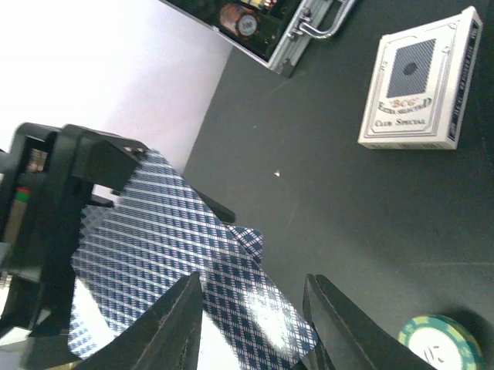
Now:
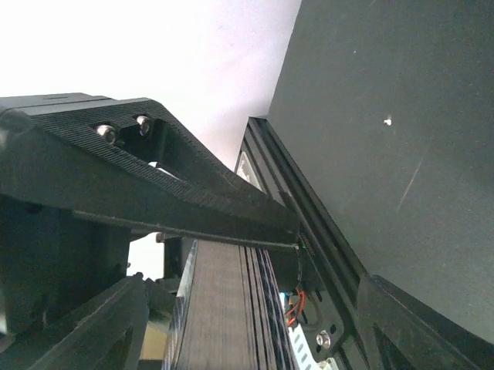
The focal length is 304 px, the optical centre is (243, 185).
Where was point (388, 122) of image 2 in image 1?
[277, 174]
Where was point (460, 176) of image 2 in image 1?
[320, 206]
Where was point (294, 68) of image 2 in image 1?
[208, 135]
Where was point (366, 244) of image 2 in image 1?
[263, 266]
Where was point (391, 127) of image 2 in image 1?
[279, 178]
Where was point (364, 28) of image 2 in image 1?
[261, 112]
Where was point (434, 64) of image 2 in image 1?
[303, 137]
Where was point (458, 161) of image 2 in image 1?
[318, 197]
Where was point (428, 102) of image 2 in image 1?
[300, 160]
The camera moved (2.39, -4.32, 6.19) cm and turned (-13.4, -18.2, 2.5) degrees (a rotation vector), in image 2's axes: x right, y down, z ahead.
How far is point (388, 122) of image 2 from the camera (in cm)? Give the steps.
Same point in image 1: (277, 174)
Lens distortion: small
With the camera's turn undone = (277, 174) rotated by (13.4, 18.2, -2.5) degrees = (384, 92)
Shift in y = 92 - 122 = -30 px
Pixels from centre = 92 - 185 = -93 px
Depth = (focal length * move down - pixels from centre * move ahead) / shift = (304 * (-4.32) - (-93) * 6.19) / (-30) = (-1313.28 - (-575.67)) / (-30) = -737.61 / (-30) = 24.6 cm
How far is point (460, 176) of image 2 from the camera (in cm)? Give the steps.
Same point in image 1: (320, 206)
Lens distortion: small
With the camera's turn undone = (320, 206) rotated by (13.4, 18.2, -2.5) degrees = (438, 125)
Shift in y = 125 - 176 = -51 px
Pixels from centre = 125 - 185 = -60 px
Depth = (focal length * move down - pixels from centre * move ahead) / shift = (304 * (-4.32) - (-60) * 6.19) / (-51) = (-1313.28 - (-371.4)) / (-51) = -941.88 / (-51) = 18.5 cm
